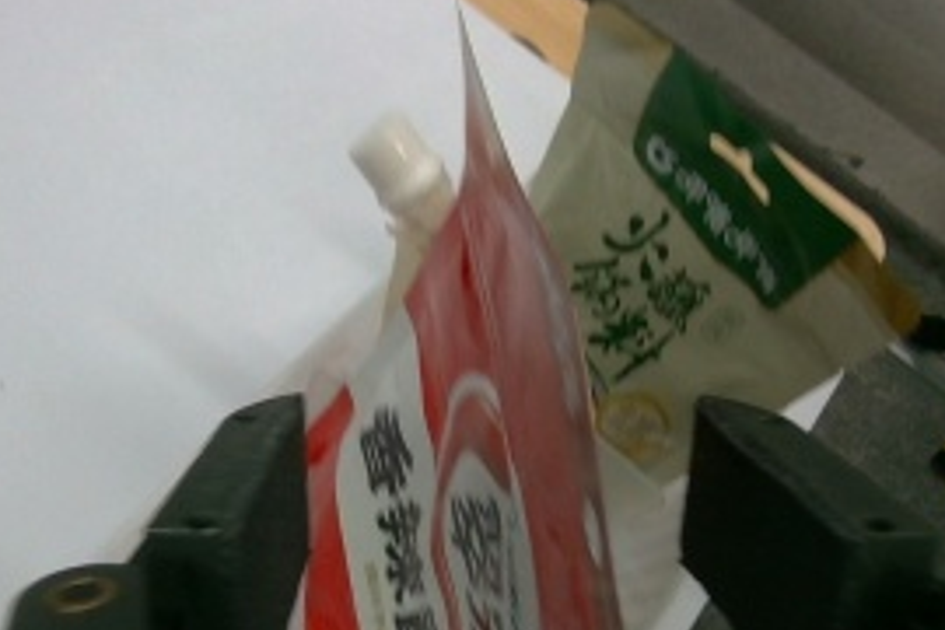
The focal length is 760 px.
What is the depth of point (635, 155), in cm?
25.2
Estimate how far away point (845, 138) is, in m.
1.383
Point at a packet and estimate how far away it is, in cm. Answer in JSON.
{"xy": [740, 299], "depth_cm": 24.7}
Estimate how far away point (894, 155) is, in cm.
139.2
